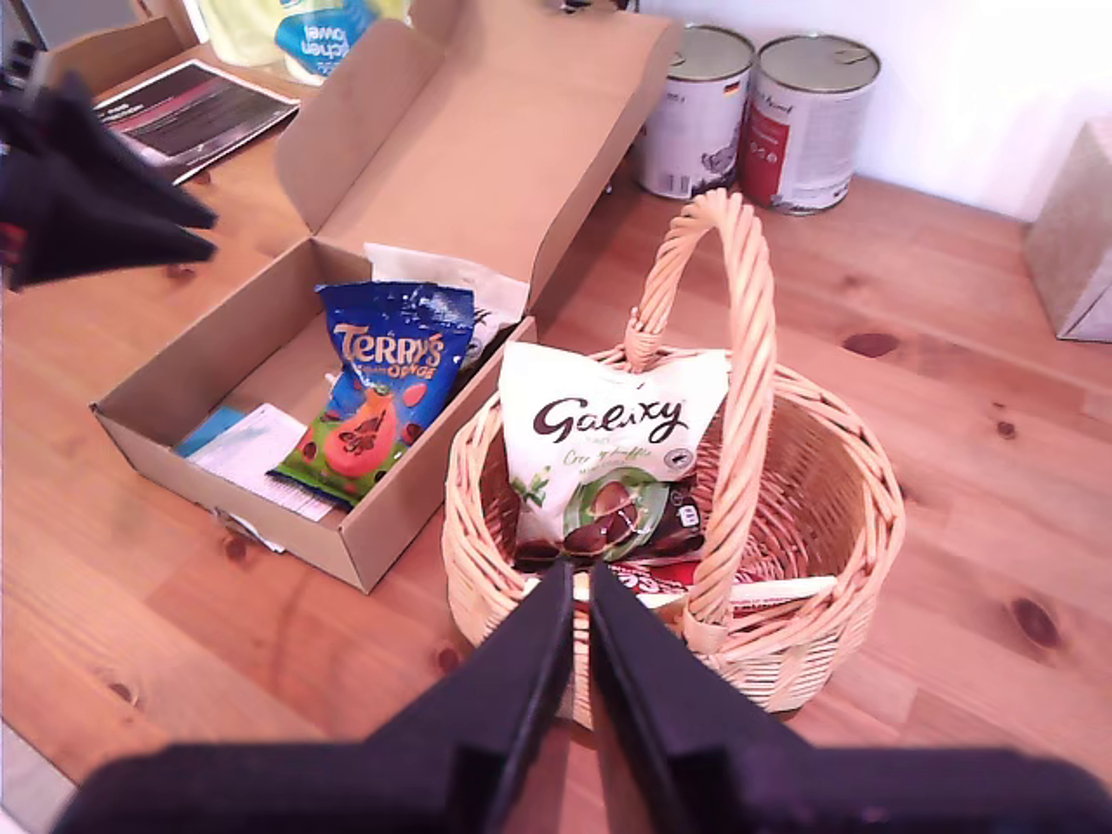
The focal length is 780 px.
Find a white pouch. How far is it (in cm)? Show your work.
Location: (603, 438)
Edge pixels: (614, 369), (614, 560)
Span in pixels = 560 − 369 = 191 px
Physical span ≈ 9.8 cm
Depth = focal length × physical span / span in pixels = 780 × 9.8 / 191 = 40.0 cm
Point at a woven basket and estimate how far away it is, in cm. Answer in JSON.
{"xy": [796, 494], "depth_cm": 45.7}
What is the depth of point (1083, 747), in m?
0.402
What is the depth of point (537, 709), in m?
0.088
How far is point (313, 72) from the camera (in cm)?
84.9
